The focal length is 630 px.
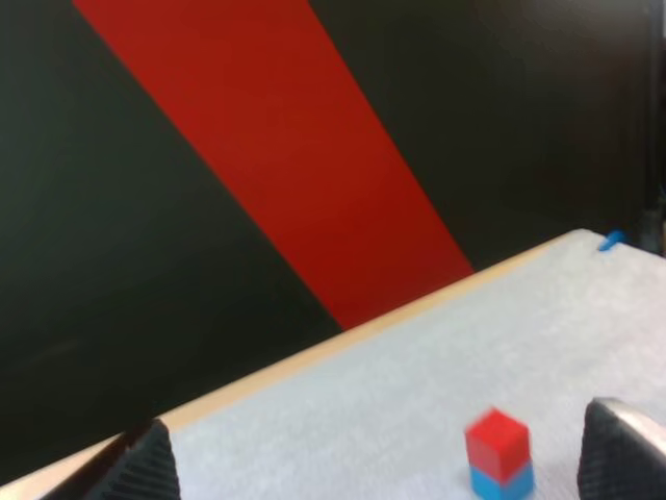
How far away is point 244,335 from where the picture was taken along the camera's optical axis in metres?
1.148

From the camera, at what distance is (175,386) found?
112.5 cm

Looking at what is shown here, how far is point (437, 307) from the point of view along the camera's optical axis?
0.883 meters

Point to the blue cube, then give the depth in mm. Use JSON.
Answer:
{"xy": [518, 483], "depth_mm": 549}

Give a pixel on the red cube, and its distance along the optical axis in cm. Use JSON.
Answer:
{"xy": [497, 440], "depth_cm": 52.7}

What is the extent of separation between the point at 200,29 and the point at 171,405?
63.8 centimetres

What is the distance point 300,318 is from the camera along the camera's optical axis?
1187 mm

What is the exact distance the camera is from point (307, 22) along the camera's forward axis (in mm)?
970

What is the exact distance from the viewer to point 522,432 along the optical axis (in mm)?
532

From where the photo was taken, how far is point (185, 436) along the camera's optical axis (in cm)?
74.3

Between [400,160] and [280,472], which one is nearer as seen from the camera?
[280,472]

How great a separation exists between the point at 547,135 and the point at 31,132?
3.038 feet

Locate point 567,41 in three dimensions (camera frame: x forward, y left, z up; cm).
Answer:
(119.5, -41.4, 41.2)

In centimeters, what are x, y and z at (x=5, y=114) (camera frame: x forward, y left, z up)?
(84.1, 44.9, 19.4)

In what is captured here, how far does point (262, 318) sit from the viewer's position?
115.1cm

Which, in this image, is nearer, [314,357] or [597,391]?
[597,391]

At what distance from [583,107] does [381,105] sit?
1.501 ft

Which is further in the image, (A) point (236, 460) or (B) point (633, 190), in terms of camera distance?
(B) point (633, 190)

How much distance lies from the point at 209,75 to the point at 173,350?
0.466 metres
